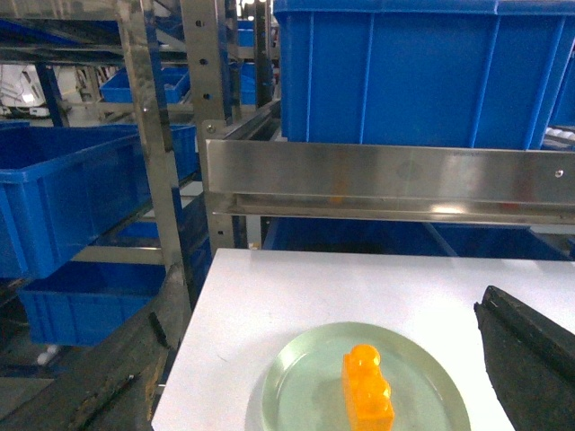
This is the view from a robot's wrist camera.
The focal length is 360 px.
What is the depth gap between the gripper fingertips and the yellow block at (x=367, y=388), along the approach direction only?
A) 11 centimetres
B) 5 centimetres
A
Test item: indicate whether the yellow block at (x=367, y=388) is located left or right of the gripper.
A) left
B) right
B
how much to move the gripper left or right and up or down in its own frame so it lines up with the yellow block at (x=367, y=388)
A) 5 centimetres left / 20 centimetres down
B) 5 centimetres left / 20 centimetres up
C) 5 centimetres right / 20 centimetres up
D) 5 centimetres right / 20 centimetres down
D
